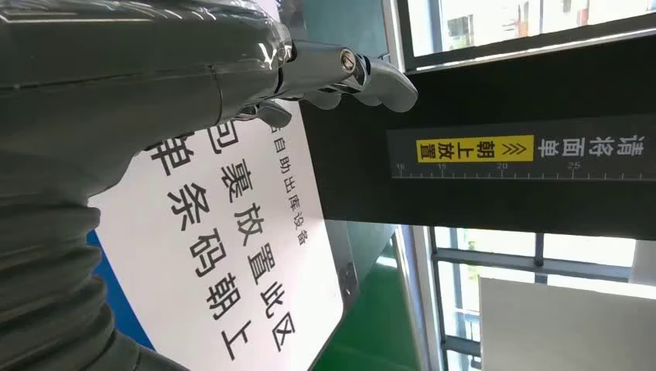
Q: What's the camera's distance to the spot at pixel (113, 295) in centimetres? Just the number.
A: 17.9
